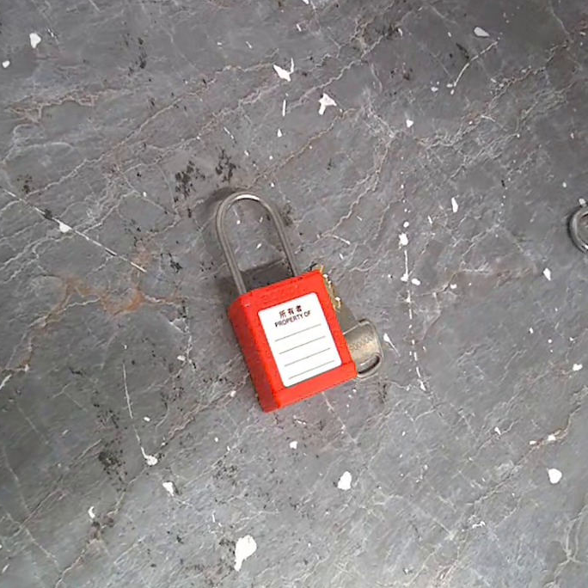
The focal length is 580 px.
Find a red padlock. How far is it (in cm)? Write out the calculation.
Pixel: (305, 342)
Edge pixels: (255, 194), (326, 389)
Apparent span = √((326 - 255)² + (389 - 194)²) = 208 px
Actual span ≈ 9.0 cm
Depth = focal length × actual span / apparent span = 580 × 9.0 / 208 = 25.1 cm
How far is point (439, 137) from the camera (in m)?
0.298
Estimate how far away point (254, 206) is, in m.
0.260
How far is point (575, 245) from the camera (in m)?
0.312
